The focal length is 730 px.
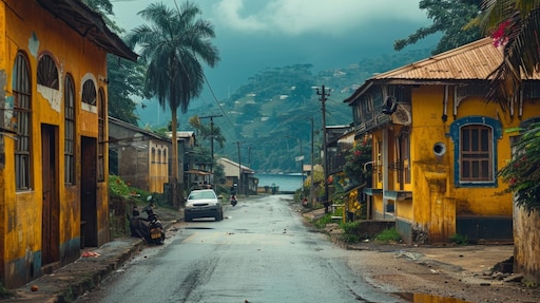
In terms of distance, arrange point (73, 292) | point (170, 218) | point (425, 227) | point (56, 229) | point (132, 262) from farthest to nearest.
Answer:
point (170, 218), point (425, 227), point (132, 262), point (56, 229), point (73, 292)

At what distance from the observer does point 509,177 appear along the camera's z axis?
13283 mm

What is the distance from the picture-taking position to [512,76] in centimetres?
1218

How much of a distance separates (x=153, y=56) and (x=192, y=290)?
37.7 metres

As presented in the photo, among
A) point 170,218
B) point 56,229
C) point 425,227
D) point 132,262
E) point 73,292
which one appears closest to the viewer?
point 73,292

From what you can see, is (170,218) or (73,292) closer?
(73,292)

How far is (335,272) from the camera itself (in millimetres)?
15475

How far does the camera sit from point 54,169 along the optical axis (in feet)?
51.6

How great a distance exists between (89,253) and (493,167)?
1236cm

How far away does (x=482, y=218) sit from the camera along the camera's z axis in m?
22.3

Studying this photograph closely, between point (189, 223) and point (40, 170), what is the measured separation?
24.3 m

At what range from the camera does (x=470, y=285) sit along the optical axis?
1343 cm

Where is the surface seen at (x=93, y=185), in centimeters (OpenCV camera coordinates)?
(-486, 93, 2010)

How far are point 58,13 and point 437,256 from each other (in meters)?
11.0

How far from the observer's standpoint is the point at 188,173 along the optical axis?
249 feet

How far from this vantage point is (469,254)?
18.9 m

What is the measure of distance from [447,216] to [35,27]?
1350cm

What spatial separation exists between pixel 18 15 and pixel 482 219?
15063 millimetres

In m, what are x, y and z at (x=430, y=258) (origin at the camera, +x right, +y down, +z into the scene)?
(4.04, 2.68, 18.53)

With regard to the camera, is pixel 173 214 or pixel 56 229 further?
pixel 173 214

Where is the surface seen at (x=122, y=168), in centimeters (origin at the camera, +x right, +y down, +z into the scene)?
(-1062, 122, 5280)

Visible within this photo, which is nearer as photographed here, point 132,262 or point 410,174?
point 132,262

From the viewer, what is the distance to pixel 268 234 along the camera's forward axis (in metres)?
28.4
